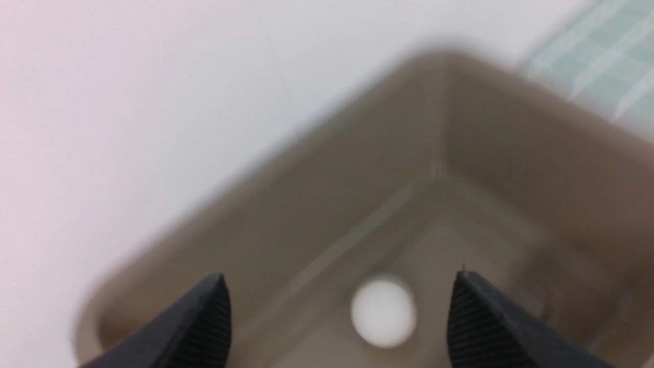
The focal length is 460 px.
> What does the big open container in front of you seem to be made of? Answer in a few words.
Probably plastic
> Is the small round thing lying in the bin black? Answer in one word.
No
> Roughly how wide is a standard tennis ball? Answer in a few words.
About 6.7 centimetres
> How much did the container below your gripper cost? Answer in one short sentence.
I can't tell its price from a photo.
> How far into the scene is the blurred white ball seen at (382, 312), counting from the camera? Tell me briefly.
I'd estimate 27.8 cm.
